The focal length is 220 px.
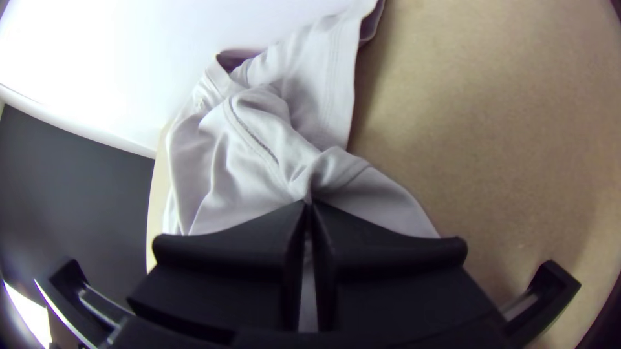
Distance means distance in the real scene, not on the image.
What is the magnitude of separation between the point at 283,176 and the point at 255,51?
181 mm

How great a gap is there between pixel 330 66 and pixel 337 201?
71 millimetres

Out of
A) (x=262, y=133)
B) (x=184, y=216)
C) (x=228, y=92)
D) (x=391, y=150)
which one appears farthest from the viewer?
(x=228, y=92)

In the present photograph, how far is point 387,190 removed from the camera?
3.47 inches

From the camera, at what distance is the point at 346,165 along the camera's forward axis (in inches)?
3.62

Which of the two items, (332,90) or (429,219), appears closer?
(429,219)

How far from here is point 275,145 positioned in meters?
0.112

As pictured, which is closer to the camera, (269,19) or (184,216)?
(184,216)

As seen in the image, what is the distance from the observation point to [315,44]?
0.124 meters

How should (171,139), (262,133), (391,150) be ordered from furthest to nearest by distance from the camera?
(171,139) → (262,133) → (391,150)

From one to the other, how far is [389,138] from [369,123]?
0.046 ft

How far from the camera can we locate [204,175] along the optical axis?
159mm

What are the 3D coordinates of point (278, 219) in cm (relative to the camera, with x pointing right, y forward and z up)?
(-1.0, 7.1, -2.4)

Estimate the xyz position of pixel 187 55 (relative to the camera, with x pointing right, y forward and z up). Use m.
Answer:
(-0.155, 0.236, 0.117)

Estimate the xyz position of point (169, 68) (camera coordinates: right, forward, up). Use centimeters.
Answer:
(-20.1, 26.0, 11.3)

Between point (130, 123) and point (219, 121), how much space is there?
0.562 metres

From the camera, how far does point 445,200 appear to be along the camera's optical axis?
0.076 m

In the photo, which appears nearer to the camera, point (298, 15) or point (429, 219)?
point (429, 219)

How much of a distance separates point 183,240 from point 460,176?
0.310 ft

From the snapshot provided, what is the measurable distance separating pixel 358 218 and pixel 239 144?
0.295 ft

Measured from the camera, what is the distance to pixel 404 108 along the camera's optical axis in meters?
0.098

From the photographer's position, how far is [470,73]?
78 millimetres

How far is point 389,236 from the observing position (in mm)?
53
